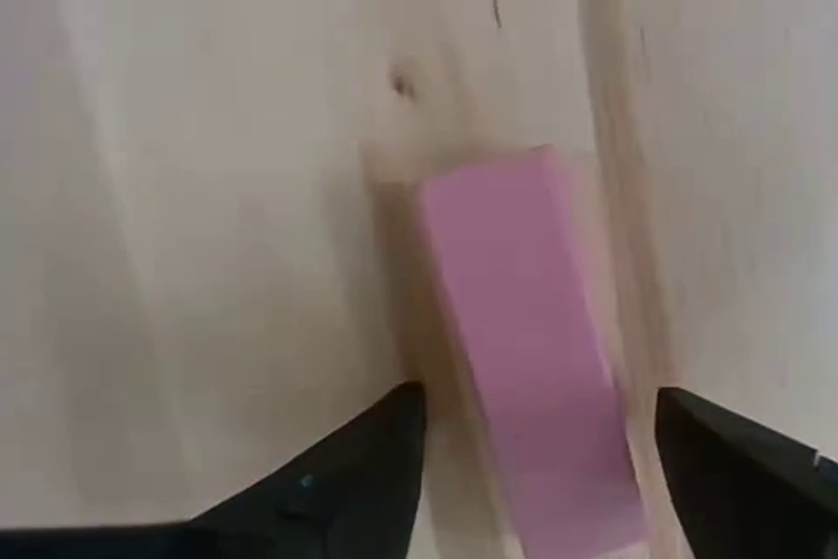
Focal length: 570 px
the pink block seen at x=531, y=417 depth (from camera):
9.4 centimeters
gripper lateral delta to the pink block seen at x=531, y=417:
left 0.5 centimeters
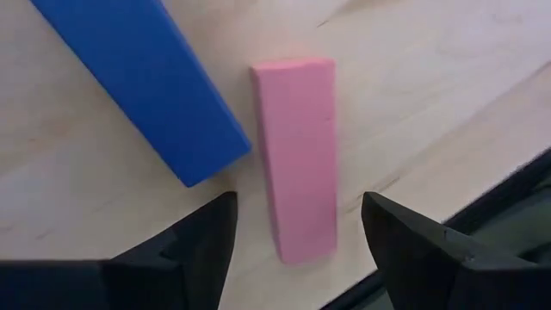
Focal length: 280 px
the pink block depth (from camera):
9.6 centimeters
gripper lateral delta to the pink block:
left 0.3 centimeters
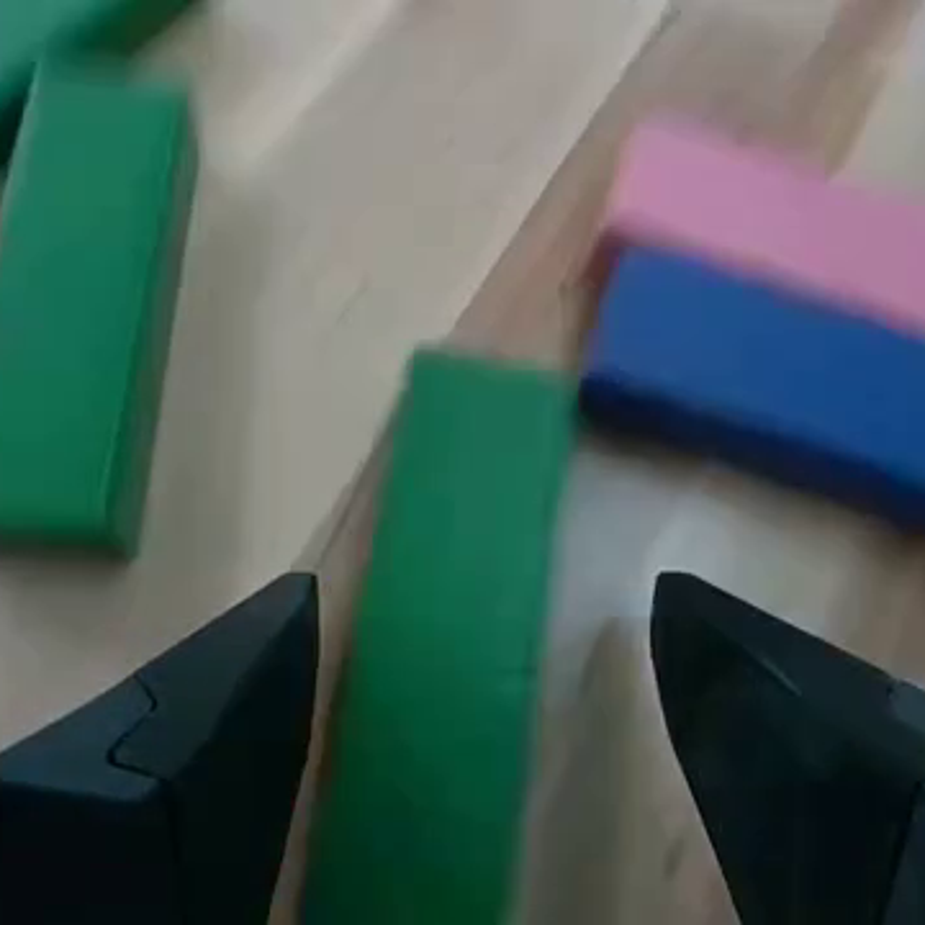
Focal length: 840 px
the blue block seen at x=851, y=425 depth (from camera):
11.6 centimeters
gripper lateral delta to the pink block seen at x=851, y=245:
right 5.6 centimeters
